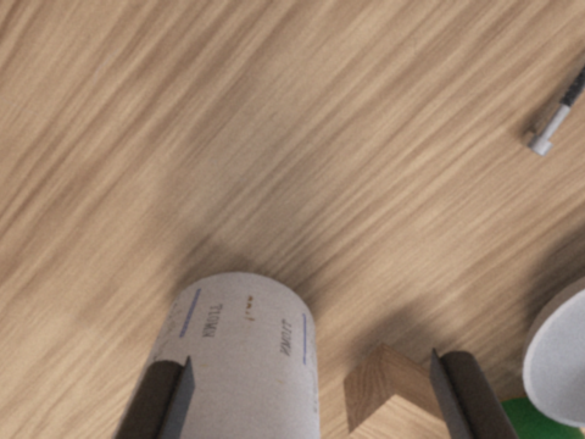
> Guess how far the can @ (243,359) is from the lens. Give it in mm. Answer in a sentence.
The estimated depth of the can @ (243,359) from the camera is 150 mm.
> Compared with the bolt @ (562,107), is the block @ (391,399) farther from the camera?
yes
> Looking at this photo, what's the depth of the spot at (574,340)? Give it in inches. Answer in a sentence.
From the viewpoint of this photo, the spot at (574,340) is 8.4 in away.
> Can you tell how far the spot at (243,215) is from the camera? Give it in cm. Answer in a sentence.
The spot at (243,215) is at a depth of 19.1 cm.
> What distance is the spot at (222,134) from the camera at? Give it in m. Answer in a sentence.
The distance between the lens and the spot at (222,134) is 0.176 m.
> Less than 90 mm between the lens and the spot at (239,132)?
no
